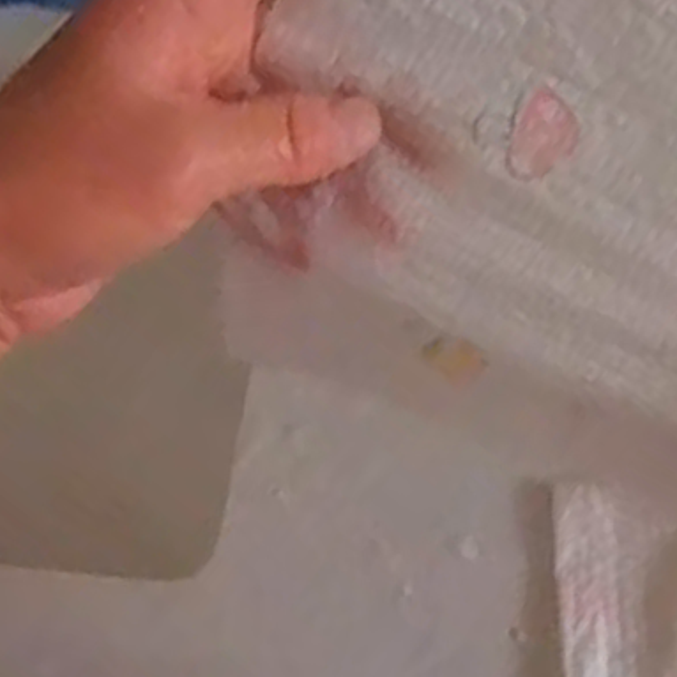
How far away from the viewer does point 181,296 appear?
0.554 metres

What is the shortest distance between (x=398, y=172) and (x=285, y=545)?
8.35 inches

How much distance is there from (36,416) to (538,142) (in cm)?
32.6

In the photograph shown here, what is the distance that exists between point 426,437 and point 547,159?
0.660 feet

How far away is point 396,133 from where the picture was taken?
12.09 inches

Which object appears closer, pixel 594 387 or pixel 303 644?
pixel 594 387

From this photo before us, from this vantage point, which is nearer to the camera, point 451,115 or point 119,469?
point 451,115

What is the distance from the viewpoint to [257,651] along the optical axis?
456 mm

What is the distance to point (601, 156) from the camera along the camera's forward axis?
30.4cm

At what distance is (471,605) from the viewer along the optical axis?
45.5 centimetres

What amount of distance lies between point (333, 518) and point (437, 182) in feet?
0.683

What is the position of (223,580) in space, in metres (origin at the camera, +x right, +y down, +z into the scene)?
(-0.046, 0.097, 0.469)

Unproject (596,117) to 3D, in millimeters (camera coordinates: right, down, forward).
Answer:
(67, -58, 304)

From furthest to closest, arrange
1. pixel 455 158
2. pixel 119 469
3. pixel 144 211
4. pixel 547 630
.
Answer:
pixel 119 469 → pixel 547 630 → pixel 455 158 → pixel 144 211

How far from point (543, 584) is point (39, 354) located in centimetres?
25.2

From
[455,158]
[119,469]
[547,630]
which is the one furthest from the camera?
[119,469]

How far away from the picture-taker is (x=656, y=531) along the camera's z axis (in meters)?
0.451

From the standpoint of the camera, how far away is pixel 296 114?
0.971 ft

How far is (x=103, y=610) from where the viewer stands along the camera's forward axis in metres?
0.466

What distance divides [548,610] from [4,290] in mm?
257

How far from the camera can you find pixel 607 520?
45.7cm

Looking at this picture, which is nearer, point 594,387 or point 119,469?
point 594,387

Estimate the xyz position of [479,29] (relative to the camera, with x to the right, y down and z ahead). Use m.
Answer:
(0.037, -0.079, 0.304)
